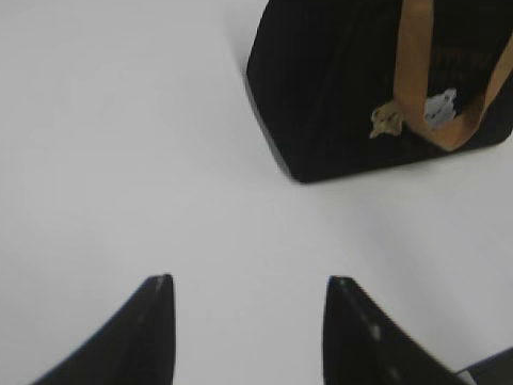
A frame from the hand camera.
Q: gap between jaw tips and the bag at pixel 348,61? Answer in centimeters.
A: 20.4
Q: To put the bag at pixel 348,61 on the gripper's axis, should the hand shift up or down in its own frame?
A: up
